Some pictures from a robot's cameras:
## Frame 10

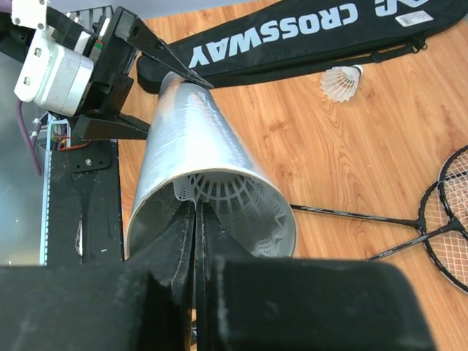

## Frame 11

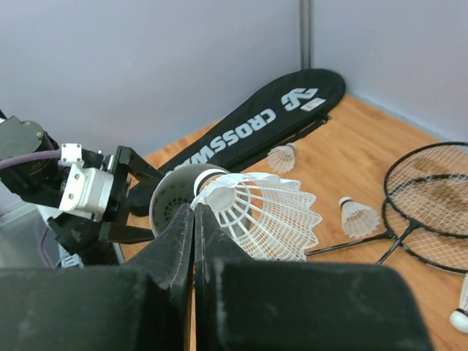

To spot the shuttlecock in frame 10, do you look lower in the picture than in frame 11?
No
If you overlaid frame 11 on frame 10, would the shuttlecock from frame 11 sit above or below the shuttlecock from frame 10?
Below
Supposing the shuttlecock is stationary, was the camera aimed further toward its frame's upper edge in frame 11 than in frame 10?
Yes
